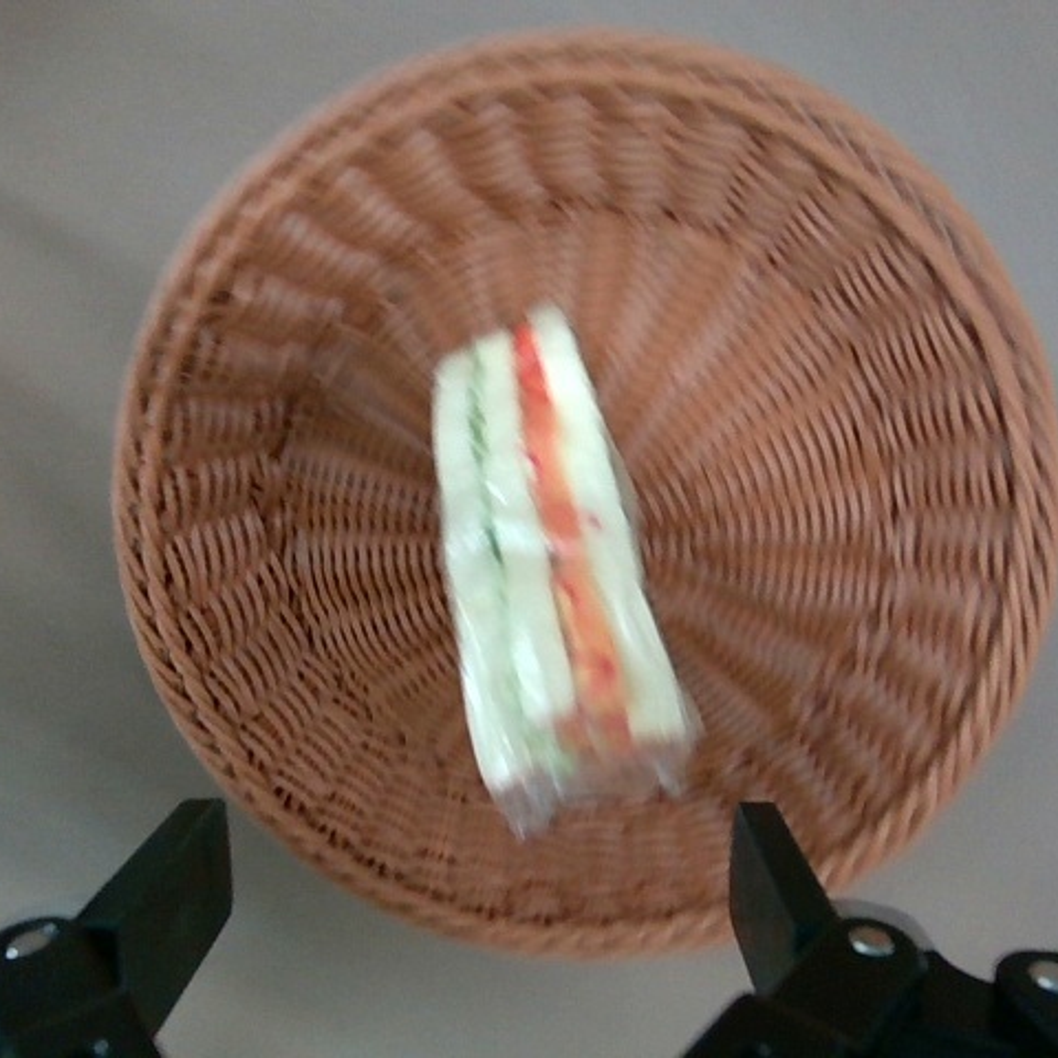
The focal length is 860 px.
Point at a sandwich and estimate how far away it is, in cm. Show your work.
Pixel: (549, 580)
Endpoints: (448, 598), (636, 542)
Span in pixels = √((636 − 448)² + (598 − 542)²) = 196 px
True span ≈ 5.1 cm
Depth = focal length × true span / span in pixels = 860 × 5.1 / 196 = 22.4 cm
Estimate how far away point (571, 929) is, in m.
0.297
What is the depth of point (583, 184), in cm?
26.8
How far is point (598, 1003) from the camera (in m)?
0.373
